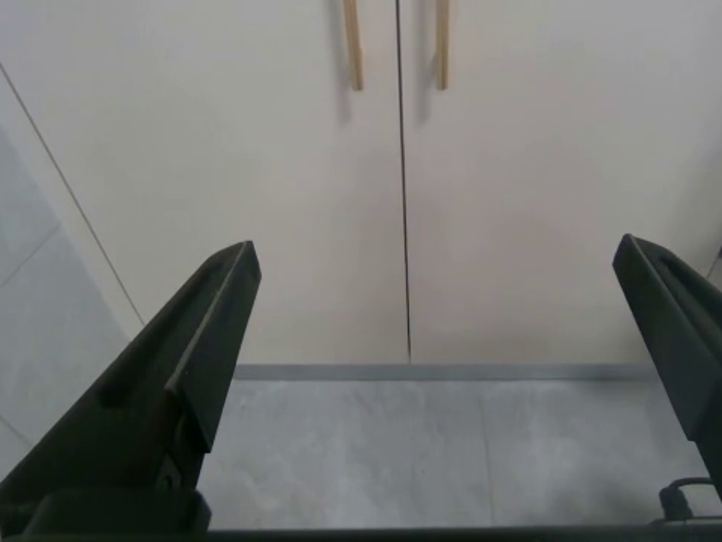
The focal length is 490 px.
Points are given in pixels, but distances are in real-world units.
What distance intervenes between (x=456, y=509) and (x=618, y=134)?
0.529 meters

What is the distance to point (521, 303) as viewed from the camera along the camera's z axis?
2.078 feet

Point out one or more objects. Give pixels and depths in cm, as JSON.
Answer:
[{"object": "doors", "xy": [555, 181], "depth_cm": 51.4}]

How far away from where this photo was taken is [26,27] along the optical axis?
18.36 inches

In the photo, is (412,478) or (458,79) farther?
(412,478)

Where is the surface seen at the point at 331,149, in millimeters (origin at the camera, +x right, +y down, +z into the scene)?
(-31, -126, 516)

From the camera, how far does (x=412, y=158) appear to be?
0.513 metres

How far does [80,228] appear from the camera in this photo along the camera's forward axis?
0.611 metres

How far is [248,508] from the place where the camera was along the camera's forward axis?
0.695 meters

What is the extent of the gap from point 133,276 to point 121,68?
274mm

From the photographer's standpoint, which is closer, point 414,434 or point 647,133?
point 647,133

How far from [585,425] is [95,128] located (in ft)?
2.537

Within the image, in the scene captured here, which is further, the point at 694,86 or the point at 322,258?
the point at 322,258

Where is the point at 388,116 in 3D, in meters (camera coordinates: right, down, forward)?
(0.027, -0.153, 0.486)

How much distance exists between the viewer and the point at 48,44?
47.4 centimetres

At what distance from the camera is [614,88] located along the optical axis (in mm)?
444

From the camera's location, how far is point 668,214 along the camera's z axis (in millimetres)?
523

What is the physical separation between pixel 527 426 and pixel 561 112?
1.630 ft
